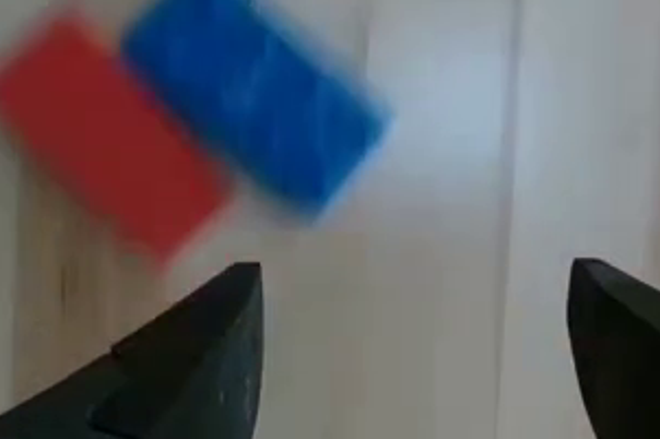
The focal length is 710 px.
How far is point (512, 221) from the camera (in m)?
0.200
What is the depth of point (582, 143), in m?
0.202
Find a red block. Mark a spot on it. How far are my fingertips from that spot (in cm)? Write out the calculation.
Where the fingertips would meet: at (410, 295), depth: about 10.9 cm
Red block: at (101, 164), depth: about 17.3 cm
Ahead = object depth - fingertip depth = 17.3 - 10.9 = 6.4 cm
Right of the fingertips: about -6.9 cm
Down from the fingertips: about -2.1 cm
Straight-line distance = sqrt(ahead^2 + right^2 + down^2) = sqrt(6.4^2 + (-6.9)^2 + (-2.1)^2) = 9.6 cm
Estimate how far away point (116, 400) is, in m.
0.066
